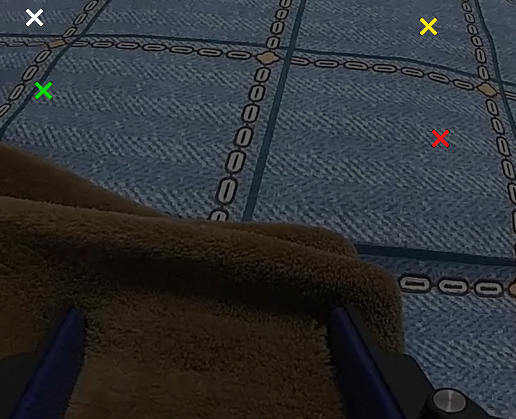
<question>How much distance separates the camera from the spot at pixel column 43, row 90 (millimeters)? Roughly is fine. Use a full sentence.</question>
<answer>The depth of the spot at pixel column 43, row 90 is 223 mm.</answer>
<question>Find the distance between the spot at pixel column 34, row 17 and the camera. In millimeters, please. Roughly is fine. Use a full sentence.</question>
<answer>From where the picture was taken, the spot at pixel column 34, row 17 is about 270 mm away.</answer>
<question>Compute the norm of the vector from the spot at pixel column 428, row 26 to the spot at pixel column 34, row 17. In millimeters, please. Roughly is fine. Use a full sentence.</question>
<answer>The spot at pixel column 428, row 26 and the spot at pixel column 34, row 17 sit about 272 mm from each other.</answer>
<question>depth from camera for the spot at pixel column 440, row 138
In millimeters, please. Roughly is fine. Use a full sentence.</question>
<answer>As far as I can tell, the spot at pixel column 440, row 138 is 208 mm from the camera.</answer>
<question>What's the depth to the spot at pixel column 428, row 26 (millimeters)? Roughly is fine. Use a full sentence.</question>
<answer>From where the picture was taken, the spot at pixel column 428, row 26 is about 266 mm away.</answer>
